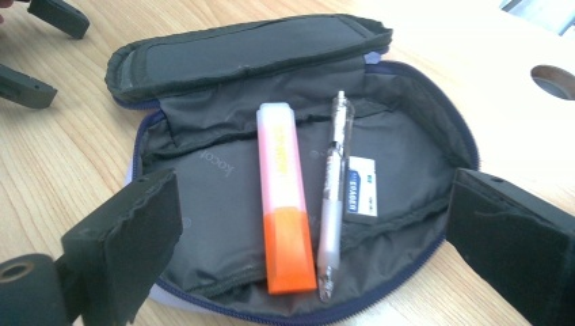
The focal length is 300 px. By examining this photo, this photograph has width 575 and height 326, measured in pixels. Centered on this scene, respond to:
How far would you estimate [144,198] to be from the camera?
0.072m

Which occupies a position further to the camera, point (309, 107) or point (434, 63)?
point (434, 63)

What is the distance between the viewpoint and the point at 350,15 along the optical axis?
269 millimetres

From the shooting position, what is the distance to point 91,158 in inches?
7.92

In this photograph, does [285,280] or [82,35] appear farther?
[82,35]

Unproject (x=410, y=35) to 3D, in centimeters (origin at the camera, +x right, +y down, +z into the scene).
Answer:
(12.8, -13.1, 30.4)

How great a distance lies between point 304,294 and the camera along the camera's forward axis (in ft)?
0.492

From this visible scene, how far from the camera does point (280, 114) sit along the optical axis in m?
0.195

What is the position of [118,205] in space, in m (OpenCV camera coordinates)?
(-0.040, 0.010, 0.069)

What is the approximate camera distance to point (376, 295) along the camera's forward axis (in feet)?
0.470

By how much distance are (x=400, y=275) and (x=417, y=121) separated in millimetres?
124

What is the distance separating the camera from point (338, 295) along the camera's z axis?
0.493 feet

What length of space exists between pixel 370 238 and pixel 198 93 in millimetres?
147

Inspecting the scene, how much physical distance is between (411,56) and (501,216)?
253 mm

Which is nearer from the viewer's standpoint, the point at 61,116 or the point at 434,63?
the point at 61,116

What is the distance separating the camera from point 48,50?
25.9 cm

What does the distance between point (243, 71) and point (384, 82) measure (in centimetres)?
10.8
